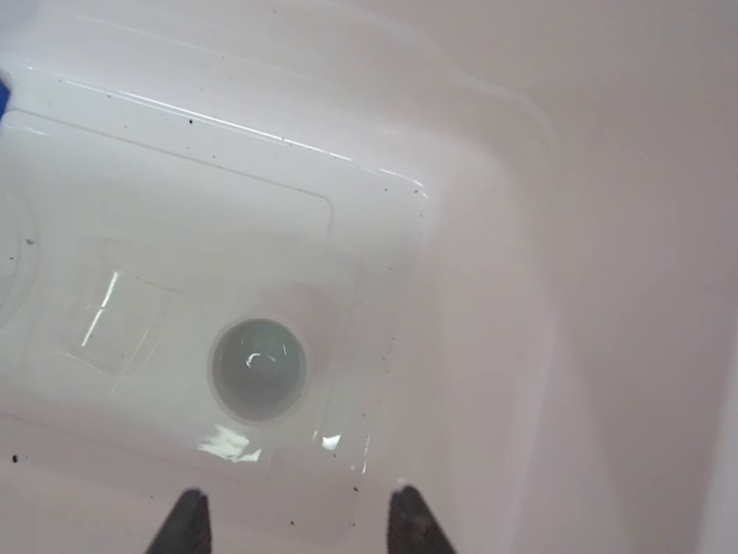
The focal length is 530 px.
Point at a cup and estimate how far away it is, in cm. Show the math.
Position in the image: (257, 368)
Endpoints: (223, 404), (293, 333)
Size in the image = sqrt((293 - 223)**2 + (404 - 333)**2) = 100 px
Real size ~ 4.7 cm
Depth = focal length * real size / size in the image = 530 * 4.7 / 100 = 24.9 cm
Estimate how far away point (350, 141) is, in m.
0.27
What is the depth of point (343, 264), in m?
0.26
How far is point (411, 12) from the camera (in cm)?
14.1
